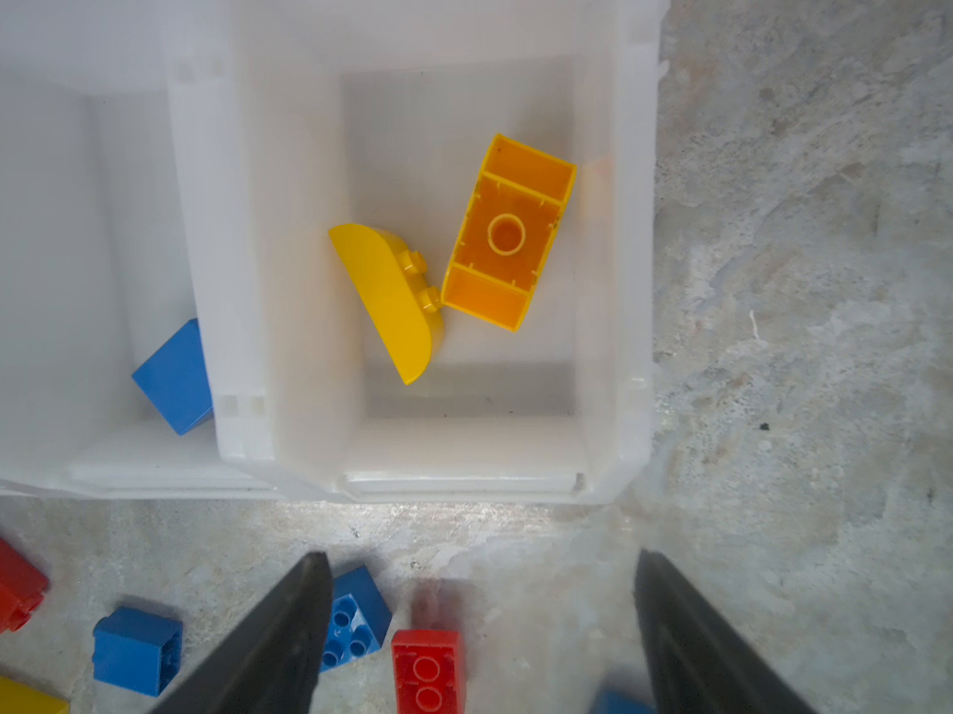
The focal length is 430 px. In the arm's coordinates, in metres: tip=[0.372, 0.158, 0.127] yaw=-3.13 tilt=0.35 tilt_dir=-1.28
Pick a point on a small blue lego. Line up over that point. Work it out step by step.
Small blue lego: pixel (135, 657)
Going straight down, the gripper lands at: (501, 428)
Offset right in the image: about -0.198 m
Offset up in the image: about -0.133 m
Image right, in the arm's axes = (cos(yaw), sin(yaw)) = (cos(-3.13), sin(-3.13)) = (-1.000, -0.012)
Image up, in the arm's axes = (-sin(yaw), cos(yaw)) = (0.012, -1.000)
Move = offset right * image right + offset up * image up = -0.198 * (-1.000, -0.012) + (-0.133) * (0.012, -1.000) = (0.196, 0.135) m
Goal = tip + move = (0.372, 0.158) + (0.196, 0.135) = (0.568, 0.293) m
Distance to move = sqrt(0.196^2 + 0.135^2) = 0.238 m
Lined up to begin with (within 0.02 m)? 0.238 >= 0.02, so no
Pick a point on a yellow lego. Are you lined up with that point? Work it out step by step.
Yellow lego: pixel (525, 180)
Going straight down, the gripper lands at: (501, 428)
Offset right in the image: about 0.009 m
Offset up in the image: about 0.092 m
Image right, in the arm's axes = (cos(yaw), sin(yaw)) = (cos(-3.13), sin(-3.13)) = (-1.000, -0.012)
Image up, in the arm's axes = (-sin(yaw), cos(yaw)) = (0.012, -1.000)
Move = offset right * image right + offset up * image up = 0.009 * (-1.000, -0.012) + 0.092 * (0.012, -1.000) = (-0.008, -0.092) m
Goal = tip + move = (0.372, 0.158) + (-0.008, -0.092) = (0.364, 0.066) m
Distance to move = sqrt((-0.008)^2 + (-0.092)^2) = 0.092 m
Lined up (within 0.02 m)? 0.092 >= 0.02, so no
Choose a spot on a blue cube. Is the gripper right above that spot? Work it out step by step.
Blue cube: pixel (173, 382)
Going straight down, the gripper lands at: (501, 428)
Offset right in the image: about -0.135 m
Offset up in the image: about 0.020 m
Image right, in the arm's axes = (cos(yaw), sin(yaw)) = (cos(-3.13), sin(-3.13)) = (-1.000, -0.012)
Image up, in the arm's axes = (-sin(yaw), cos(yaw)) = (0.012, -1.000)
Move = offset right * image right + offset up * image up = -0.135 * (-1.000, -0.012) + 0.020 * (0.012, -1.000) = (0.135, -0.018) m
Goal = tip + move = (0.372, 0.158) + (0.135, -0.018) = (0.507, 0.140) m
Distance to move = sqrt(0.135^2 + (-0.018)^2) = 0.136 m
Lined up (within 0.02 m)? 0.136 >= 0.02, so no
